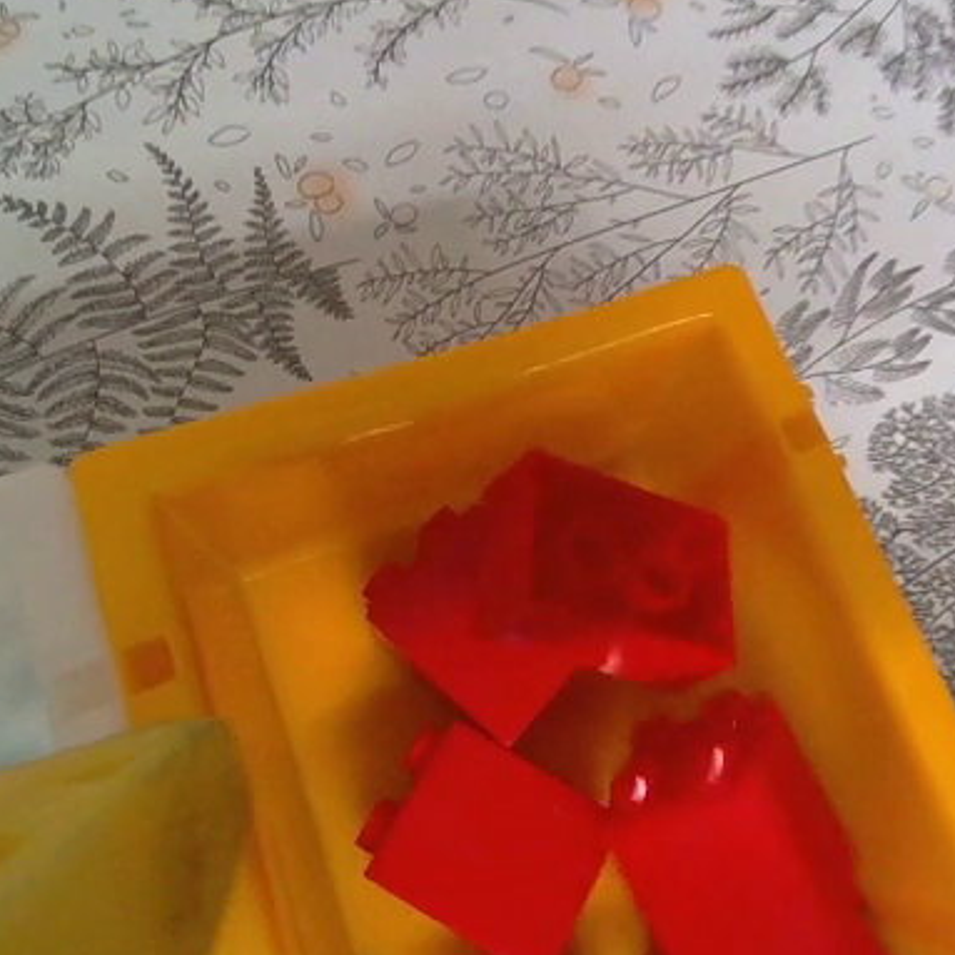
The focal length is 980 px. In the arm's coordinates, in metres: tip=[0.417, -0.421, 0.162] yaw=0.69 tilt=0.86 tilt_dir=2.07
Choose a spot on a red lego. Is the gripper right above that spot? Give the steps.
Red lego: at (494, 849)
Going straight down, the gripper lands at: (527, 779)
Offset right in the image ≈ -0.005 m
Offset up in the image ≈ -0.013 m
Image right, in the arm's axes = (cos(yaw), sin(yaw)) = (cos(0.69), sin(0.69)) = (0.771, 0.637)
Image up, in the arm's axes = (-sin(yaw), cos(yaw)) = (-0.637, 0.771)
Move = offset right × image right + offset up × image up = -0.005 × (0.771, 0.637) + (-0.013) × (-0.637, 0.771) = (0.004, -0.013) m
Target = tip + move = (0.417, -0.421) + (0.004, -0.013) = (0.421, -0.434) m
Distance to move = √(0.004² + (-0.013)²) = 0.014 m
Lined up (within 0.02 m)? 0.014 < 0.02, so yes
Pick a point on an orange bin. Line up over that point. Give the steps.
Orange bin: at (240, 527)
Going straight down, the gripper lands at: (527, 779)
Offset right in the image ≈ -0.055 m
Offset up in the image ≈ 0.042 m
Image right, in the arm's axes = (cos(yaw), sin(yaw)) = (cos(0.69), sin(0.69)) = (0.771, 0.637)
Image up, in the arm's axes = (-sin(yaw), cos(yaw)) = (-0.637, 0.771)
Move = offset right × image right + offset up × image up = -0.055 × (0.771, 0.637) + 0.042 × (-0.637, 0.771) = (-0.069, -0.003) m
Target = tip + move = (0.417, -0.421) + (-0.069, -0.003) = (0.348, -0.424) m
Distance to move = √((-0.069)² + (-0.003)²) = 0.069 m
Lined up before moving (within 0.02 m)? 0.069 ≥ 0.02, so no
